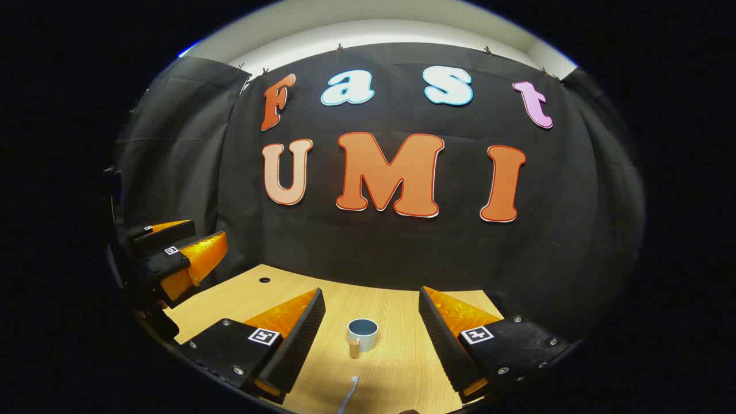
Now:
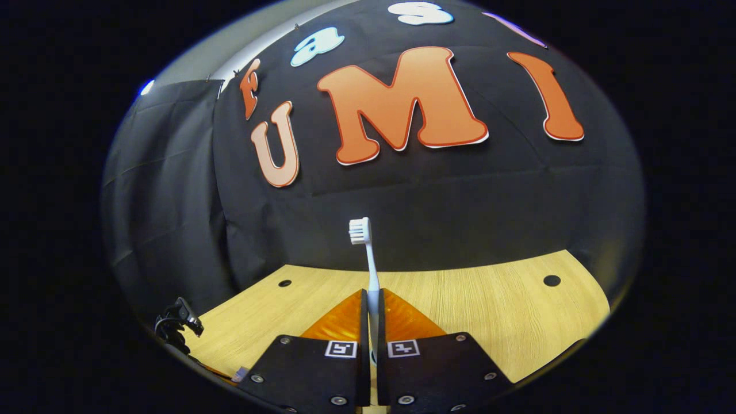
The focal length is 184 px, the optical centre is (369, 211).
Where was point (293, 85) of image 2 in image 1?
[318, 124]
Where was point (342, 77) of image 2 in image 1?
[359, 141]
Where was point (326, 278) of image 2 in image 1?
[301, 280]
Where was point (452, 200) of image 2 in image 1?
[401, 245]
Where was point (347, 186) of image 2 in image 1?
[337, 221]
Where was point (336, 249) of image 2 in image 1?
[313, 261]
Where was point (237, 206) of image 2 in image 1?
[228, 204]
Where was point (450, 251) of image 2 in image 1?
[392, 275]
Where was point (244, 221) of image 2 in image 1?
[231, 219]
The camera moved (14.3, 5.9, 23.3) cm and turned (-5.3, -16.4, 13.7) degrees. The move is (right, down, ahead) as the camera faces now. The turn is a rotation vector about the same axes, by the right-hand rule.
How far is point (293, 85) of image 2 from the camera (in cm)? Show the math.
Match in image 1: (318, 124)
Lens distortion: too large to triangulate
Depth by eye ≈ 45.7 cm
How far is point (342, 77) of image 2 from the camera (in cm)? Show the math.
Match in image 1: (359, 141)
Lens distortion: too large to triangulate
Depth by eye ≈ 36.9 cm
